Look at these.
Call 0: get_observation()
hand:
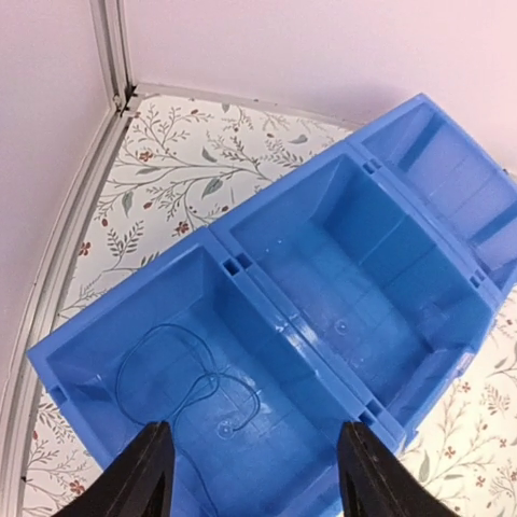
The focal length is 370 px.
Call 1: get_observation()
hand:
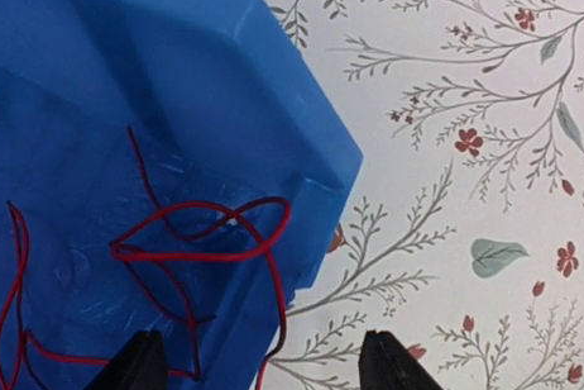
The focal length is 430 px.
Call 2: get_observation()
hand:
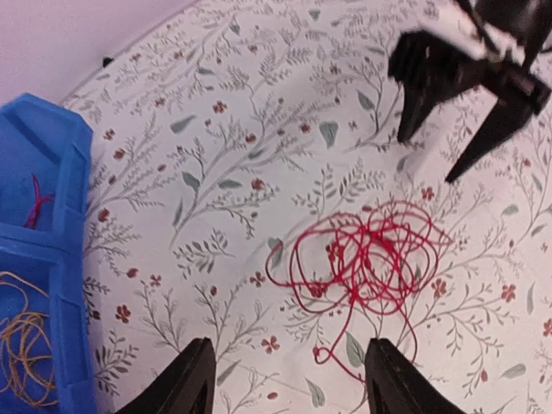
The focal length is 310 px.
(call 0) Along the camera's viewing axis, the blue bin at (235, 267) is 9.8 inches out.
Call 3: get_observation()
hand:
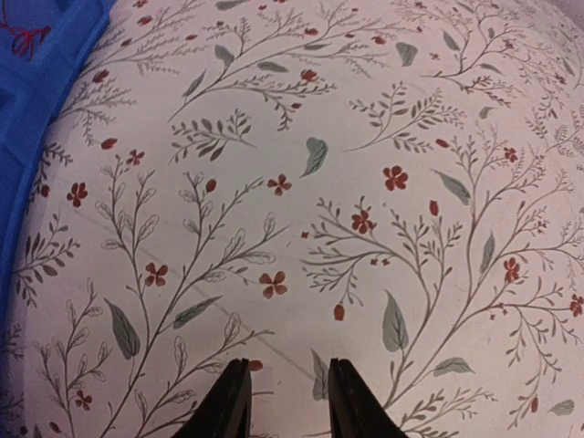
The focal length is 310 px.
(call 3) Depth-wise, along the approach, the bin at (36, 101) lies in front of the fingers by 3.9 inches.
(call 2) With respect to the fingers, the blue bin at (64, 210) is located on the left.
